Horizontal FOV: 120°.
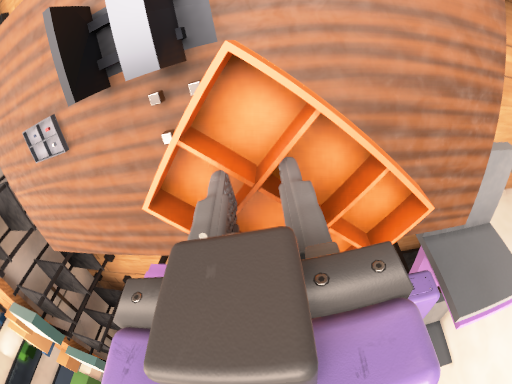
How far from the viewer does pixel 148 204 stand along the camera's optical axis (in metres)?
0.17

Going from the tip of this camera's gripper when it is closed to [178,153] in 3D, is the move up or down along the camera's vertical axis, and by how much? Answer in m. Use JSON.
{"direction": "up", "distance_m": 0.021}

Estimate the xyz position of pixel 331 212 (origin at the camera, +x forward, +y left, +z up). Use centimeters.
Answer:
(17.0, -5.5, -1.5)

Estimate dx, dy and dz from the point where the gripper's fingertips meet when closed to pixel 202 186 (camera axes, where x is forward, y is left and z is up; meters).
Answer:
(0.027, 0.042, -0.002)

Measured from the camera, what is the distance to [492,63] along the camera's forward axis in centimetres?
28.3

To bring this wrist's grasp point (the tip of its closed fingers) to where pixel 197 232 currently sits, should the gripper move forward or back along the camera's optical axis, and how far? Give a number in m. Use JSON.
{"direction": "back", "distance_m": 0.051}

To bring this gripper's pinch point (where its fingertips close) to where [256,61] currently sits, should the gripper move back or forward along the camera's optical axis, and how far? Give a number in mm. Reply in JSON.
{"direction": "back", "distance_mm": 51}

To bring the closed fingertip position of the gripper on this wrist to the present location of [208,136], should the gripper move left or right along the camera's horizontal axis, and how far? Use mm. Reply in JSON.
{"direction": "left", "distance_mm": 33}

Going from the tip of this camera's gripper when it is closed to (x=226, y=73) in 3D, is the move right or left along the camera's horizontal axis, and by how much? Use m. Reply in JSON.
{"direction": "left", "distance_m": 0.018}

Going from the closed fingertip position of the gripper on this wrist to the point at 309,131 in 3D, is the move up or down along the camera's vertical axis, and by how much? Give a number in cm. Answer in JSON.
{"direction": "up", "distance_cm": 3.3}

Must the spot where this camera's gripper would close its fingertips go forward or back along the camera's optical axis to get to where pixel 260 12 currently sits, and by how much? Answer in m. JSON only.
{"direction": "forward", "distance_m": 0.155}

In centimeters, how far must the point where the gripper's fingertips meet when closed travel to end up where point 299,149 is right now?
3.7

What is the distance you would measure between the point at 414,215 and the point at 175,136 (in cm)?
18.0

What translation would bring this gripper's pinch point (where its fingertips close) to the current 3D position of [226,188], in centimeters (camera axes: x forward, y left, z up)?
(-1.8, 1.7, -0.5)

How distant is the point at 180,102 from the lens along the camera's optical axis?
16.15 inches

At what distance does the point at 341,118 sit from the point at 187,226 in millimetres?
131

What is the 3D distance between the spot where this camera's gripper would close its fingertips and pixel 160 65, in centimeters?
23.7

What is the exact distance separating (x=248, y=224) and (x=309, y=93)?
12.2 centimetres

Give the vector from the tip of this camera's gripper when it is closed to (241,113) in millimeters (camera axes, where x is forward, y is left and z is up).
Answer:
(-9, 10, 43)

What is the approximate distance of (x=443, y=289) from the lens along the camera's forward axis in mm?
670
